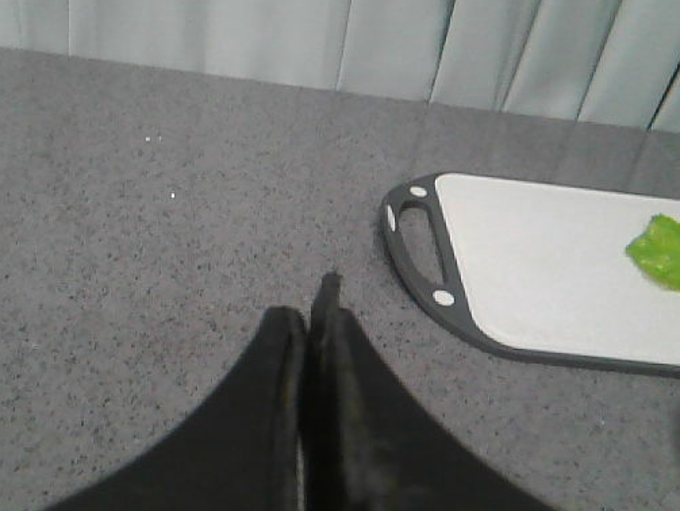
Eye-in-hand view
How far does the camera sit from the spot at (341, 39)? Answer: 29.5 in.
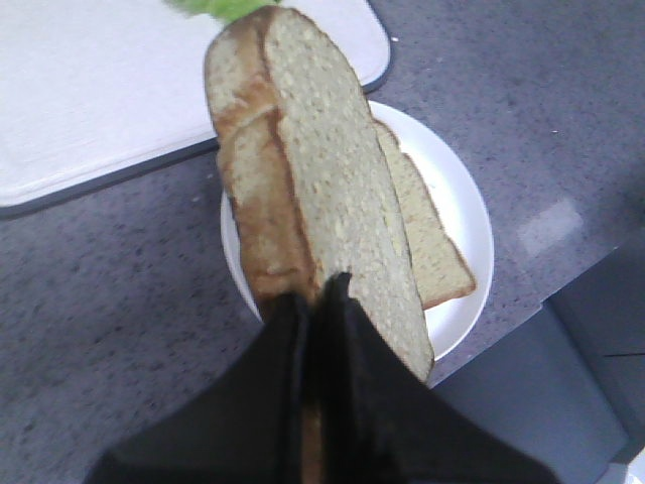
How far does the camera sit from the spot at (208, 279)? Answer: 11.5 in.
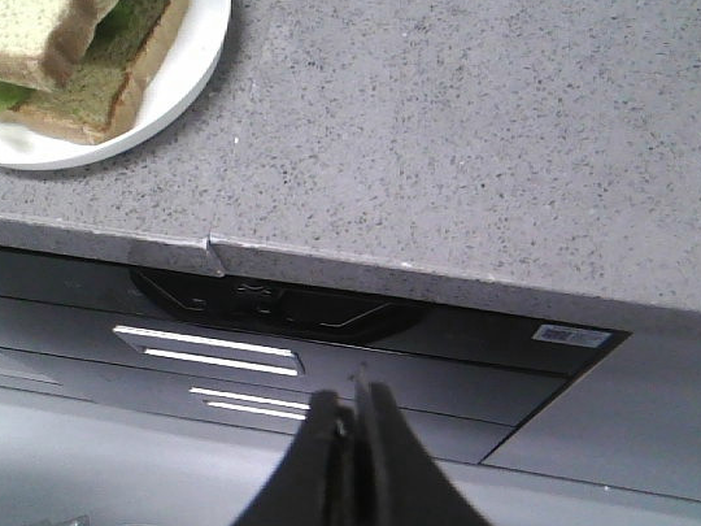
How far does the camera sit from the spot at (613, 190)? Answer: 12.2 in.
